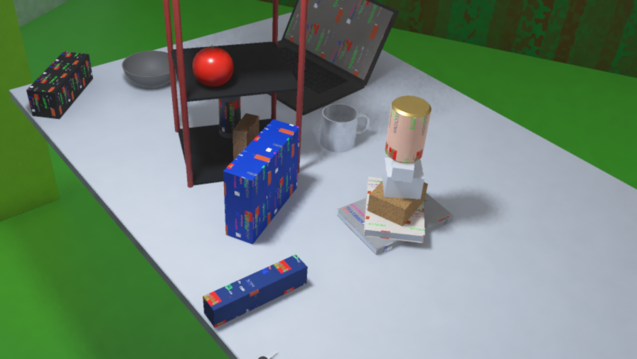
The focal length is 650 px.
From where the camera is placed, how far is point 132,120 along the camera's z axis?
160.1cm

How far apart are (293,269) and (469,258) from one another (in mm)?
363

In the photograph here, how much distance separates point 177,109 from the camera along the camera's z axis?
5.038 ft

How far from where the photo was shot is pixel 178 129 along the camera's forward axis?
1570mm

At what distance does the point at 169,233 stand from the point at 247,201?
0.624ft

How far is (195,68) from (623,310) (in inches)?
36.69

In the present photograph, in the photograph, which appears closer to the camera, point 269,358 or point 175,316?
point 269,358

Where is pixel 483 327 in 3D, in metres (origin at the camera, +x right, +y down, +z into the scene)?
(0.292, 0.260, 1.146)

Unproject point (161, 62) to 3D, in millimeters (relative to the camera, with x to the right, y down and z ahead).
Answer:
(-433, -322, 1787)

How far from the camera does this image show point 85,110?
1625 millimetres

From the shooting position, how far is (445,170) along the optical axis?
1.512 m

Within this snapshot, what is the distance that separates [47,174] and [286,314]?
1.894m

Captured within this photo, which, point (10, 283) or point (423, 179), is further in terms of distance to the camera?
point (10, 283)

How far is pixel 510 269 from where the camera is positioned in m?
1.265

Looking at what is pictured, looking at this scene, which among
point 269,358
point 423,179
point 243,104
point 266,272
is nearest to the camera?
point 269,358

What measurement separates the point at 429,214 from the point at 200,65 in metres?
0.558

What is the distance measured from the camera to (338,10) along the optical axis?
1.849 metres

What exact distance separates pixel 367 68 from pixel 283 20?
47.1cm

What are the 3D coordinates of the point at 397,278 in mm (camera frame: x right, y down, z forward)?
(150, 187, 1228)

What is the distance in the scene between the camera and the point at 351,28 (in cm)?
181.9

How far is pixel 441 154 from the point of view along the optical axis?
156.1 centimetres

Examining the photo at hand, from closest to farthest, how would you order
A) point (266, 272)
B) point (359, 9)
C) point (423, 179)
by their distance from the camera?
point (266, 272), point (423, 179), point (359, 9)

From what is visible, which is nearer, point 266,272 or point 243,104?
point 266,272
